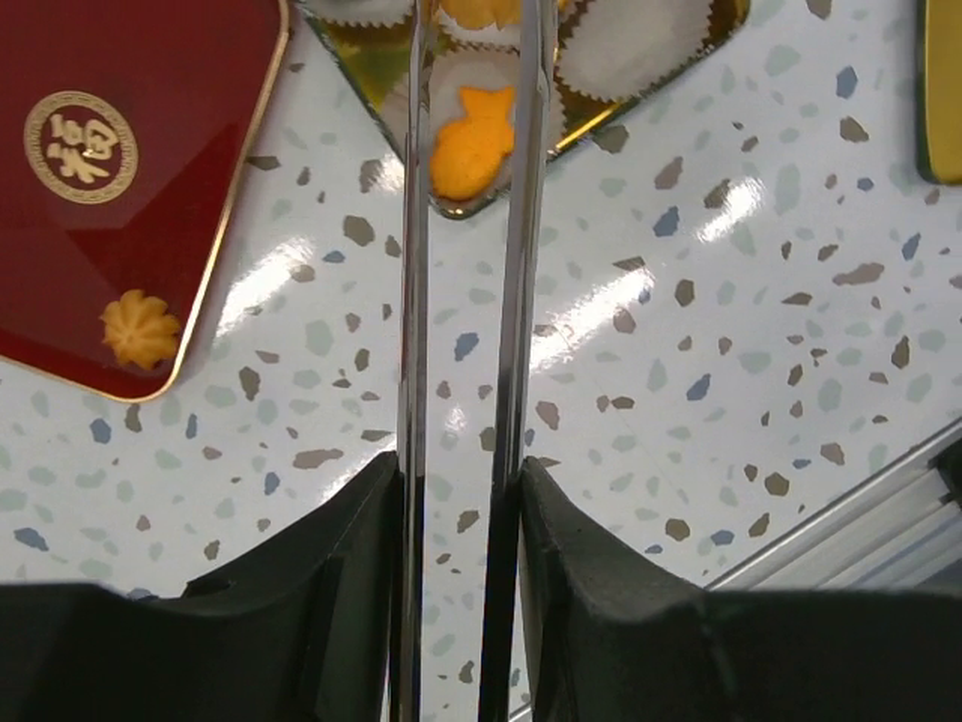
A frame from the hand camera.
Prompt: Measuring sideways from the orange flower-shaped cookie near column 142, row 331, which edge of the frame, left or right, could a ruler reach in the shortest distance?
Response: left

Prompt: Between the glossy red gold-rimmed tray near column 136, row 98 and the image centre, which has the larger pixel x-coordinate, the centre or the object?
Response: the centre

Prompt: If a tag for the gripper must sit beside it facing away from the orange flower-shaped cookie, should it go on the gripper's right or left side?
Response: right

Prompt: If the hand sits mid-frame, which side of it, right or left, has more room to spare because of the glossy red gold-rimmed tray near column 136, row 98?
Response: right

